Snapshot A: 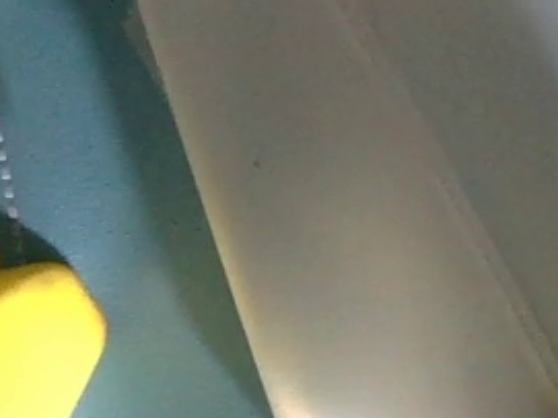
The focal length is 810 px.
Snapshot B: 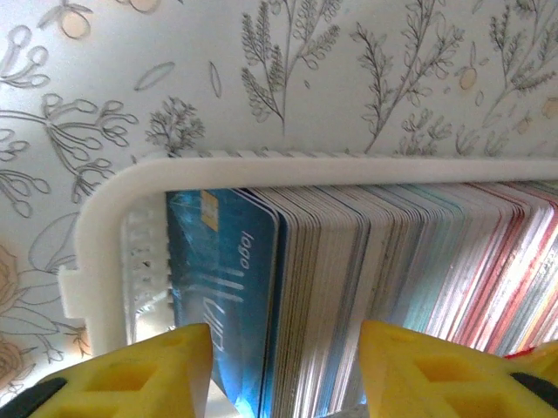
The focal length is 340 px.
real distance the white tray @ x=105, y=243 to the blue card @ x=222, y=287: 37 mm
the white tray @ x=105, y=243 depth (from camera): 78 mm
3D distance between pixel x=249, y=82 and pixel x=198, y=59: 18 mm
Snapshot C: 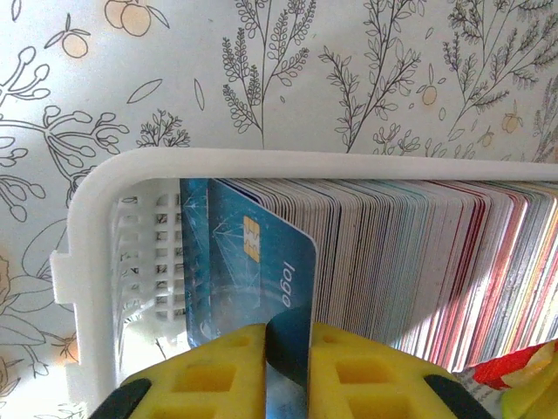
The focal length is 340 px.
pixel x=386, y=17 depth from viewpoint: 142 mm
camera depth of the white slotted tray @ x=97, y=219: 85 mm
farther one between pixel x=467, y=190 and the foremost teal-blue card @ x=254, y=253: Pixel x=467, y=190
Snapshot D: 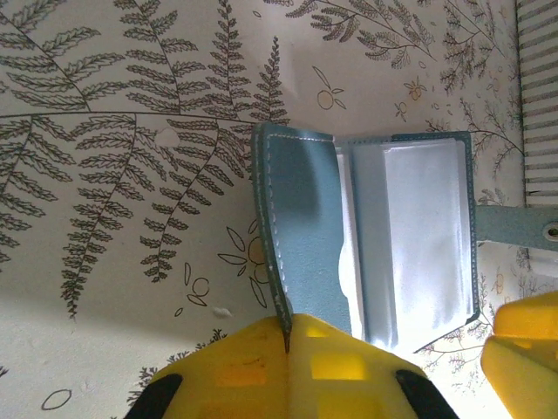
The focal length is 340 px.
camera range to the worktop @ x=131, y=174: 96 mm
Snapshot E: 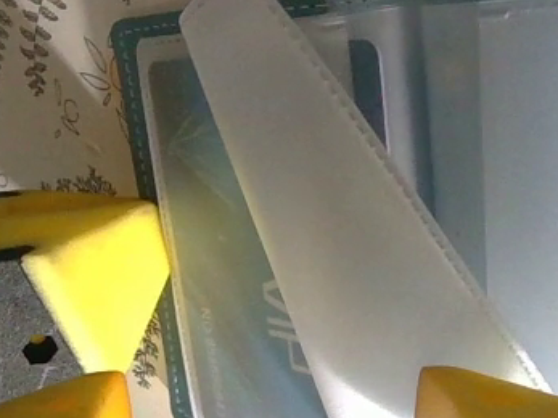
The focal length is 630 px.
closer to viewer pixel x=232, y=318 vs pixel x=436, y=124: Pixel x=436, y=124
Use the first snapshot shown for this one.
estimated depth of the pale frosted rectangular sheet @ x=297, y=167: 105 mm
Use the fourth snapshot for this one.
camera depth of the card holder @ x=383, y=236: 136 mm
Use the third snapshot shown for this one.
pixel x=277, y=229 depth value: 80 mm
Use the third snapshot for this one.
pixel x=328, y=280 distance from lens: 101 mm
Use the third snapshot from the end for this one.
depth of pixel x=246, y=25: 122 mm
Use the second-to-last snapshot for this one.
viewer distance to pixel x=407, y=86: 170 mm
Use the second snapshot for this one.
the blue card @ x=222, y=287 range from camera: 103 mm
